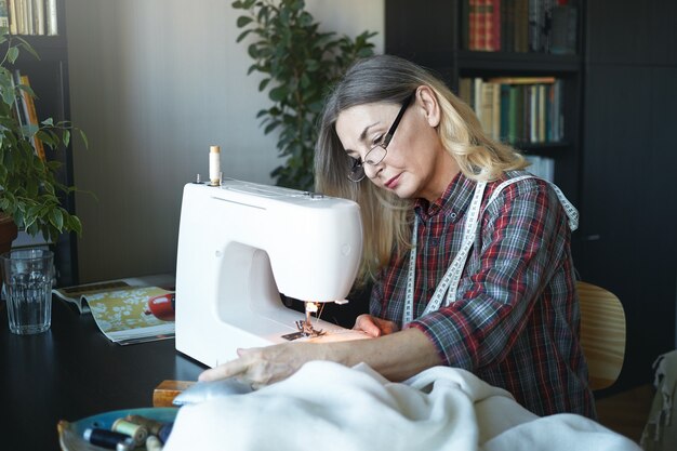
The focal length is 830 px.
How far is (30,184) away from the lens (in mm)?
1822

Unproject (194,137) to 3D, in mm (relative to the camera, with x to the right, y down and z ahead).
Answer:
(-484, -294, 2783)

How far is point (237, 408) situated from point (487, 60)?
7.95ft

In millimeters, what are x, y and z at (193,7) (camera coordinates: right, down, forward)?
(-476, -716, 2721)

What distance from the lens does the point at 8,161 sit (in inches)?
69.2

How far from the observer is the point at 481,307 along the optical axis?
138 cm

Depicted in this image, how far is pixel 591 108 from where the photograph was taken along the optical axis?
11.0ft

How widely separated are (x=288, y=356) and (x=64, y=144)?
105cm

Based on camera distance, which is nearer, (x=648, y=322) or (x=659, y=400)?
(x=659, y=400)

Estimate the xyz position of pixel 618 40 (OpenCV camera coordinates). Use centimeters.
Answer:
(114, -75, 339)

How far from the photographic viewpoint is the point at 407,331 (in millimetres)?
1333

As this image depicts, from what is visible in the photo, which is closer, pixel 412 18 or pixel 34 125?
pixel 34 125

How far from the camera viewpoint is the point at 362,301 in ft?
7.16

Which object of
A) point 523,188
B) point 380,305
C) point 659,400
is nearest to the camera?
point 523,188

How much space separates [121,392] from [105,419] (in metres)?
0.29

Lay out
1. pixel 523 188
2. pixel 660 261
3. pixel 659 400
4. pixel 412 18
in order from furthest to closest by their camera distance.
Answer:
pixel 660 261 → pixel 412 18 → pixel 659 400 → pixel 523 188

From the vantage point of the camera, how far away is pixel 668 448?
2.55 metres

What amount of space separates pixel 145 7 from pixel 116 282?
95 cm

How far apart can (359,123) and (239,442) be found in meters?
0.97

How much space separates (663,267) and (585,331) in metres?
2.07

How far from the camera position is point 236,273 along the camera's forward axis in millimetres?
1583

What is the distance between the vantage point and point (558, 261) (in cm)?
162

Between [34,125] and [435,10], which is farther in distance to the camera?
[435,10]
